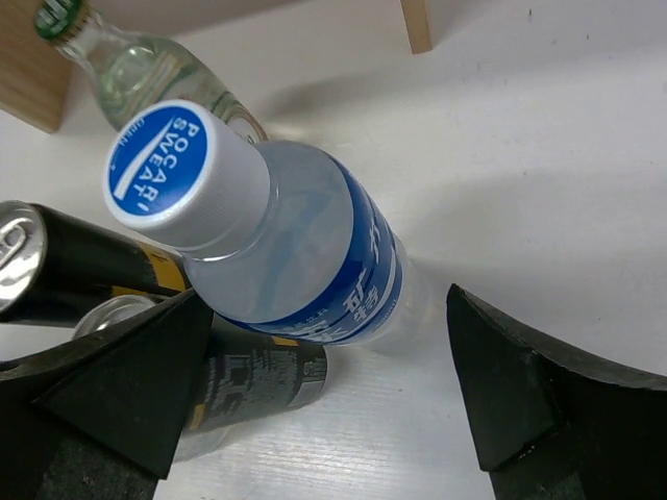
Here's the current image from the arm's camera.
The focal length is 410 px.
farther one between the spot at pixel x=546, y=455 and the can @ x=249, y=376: The can @ x=249, y=376
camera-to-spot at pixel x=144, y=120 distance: 87 mm
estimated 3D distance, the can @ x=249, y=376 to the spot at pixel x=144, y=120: 122 mm
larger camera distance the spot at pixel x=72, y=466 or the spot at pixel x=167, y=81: The spot at pixel x=167, y=81
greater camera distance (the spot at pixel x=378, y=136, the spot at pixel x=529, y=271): The spot at pixel x=378, y=136
